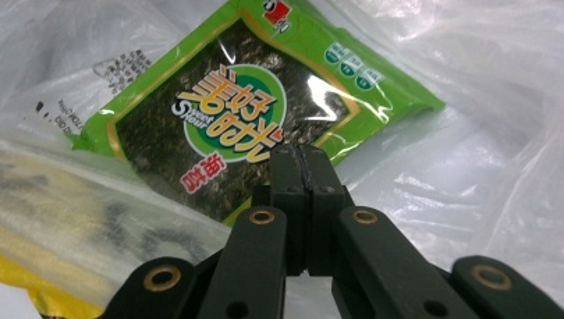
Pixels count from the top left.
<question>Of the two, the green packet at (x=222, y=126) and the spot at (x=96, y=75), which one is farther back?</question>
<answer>The spot at (x=96, y=75)</answer>
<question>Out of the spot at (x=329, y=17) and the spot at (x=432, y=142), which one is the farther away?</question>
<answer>The spot at (x=329, y=17)</answer>
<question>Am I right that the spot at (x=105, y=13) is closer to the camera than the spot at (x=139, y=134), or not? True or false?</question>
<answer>False</answer>
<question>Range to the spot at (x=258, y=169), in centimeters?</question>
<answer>13.1 cm</answer>
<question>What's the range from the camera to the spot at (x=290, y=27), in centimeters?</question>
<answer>14.7 cm</answer>
